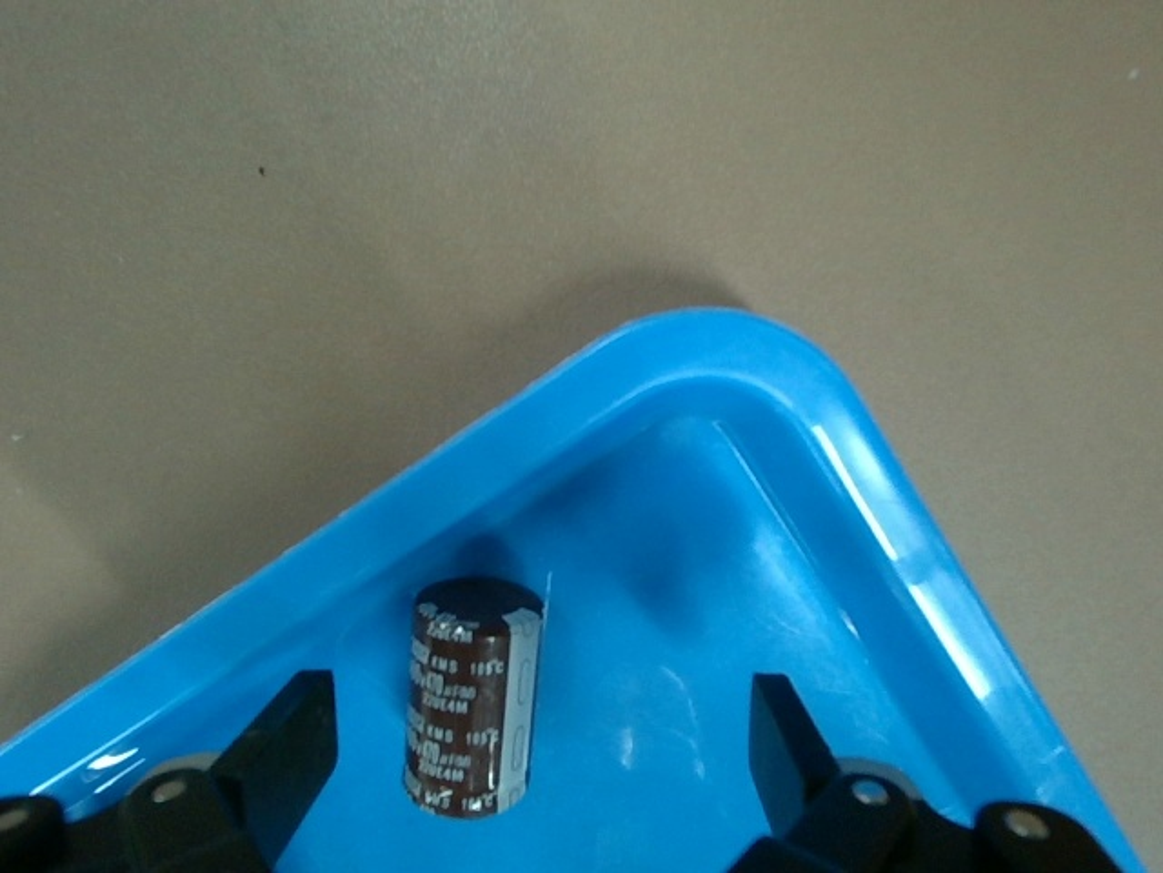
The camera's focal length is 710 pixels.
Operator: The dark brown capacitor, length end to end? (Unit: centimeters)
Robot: Roughly 5.2 cm.
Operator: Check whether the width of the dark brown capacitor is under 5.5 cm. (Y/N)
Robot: Y.
